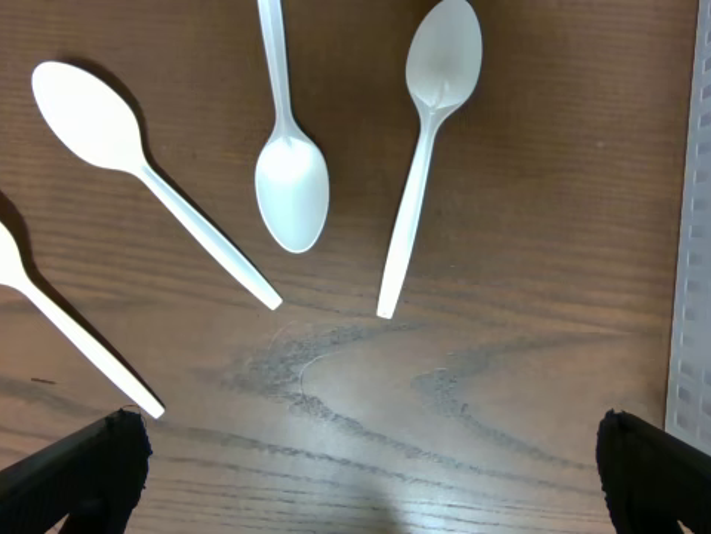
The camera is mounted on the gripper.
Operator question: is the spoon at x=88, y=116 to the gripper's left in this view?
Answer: Yes.
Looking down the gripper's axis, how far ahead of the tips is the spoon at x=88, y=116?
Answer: Approx. 7 in.
